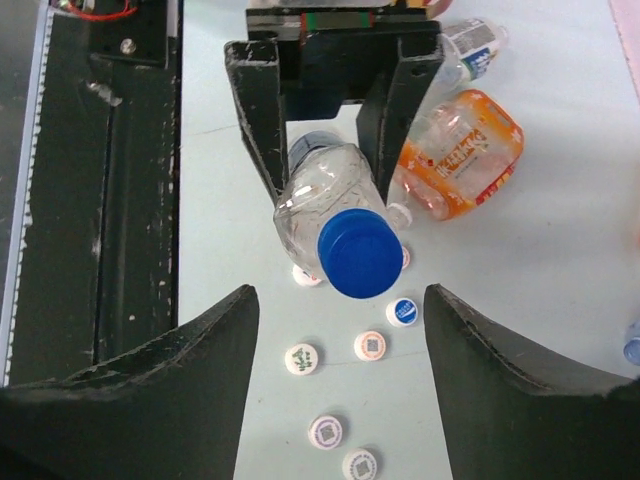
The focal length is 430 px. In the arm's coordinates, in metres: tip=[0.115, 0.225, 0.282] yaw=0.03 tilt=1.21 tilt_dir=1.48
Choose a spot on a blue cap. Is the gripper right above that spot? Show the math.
Blue cap: at (360, 249)
Spot straight below the gripper: (336, 294)
Gap right in the image ≈ 0.006 m
Gap up in the image ≈ 0.015 m
Image right, in the arm's axes = (cos(yaw), sin(yaw)) = (cos(0.03), sin(0.03)) = (1.000, 0.030)
Image up, in the arm's axes = (-sin(yaw), cos(yaw)) = (-0.030, 1.000)
Move = gap right · image right + gap up · image up = 0.006 · (1.000, 0.030) + 0.015 · (-0.030, 1.000) = (0.006, 0.015) m
Target = tip + move = (0.115, 0.225) + (0.006, 0.015) = (0.121, 0.240) m
Distance to move = √(0.006² + 0.015²) = 0.016 m
Lined up (within 0.02 m)? 0.016 < 0.02, so yes
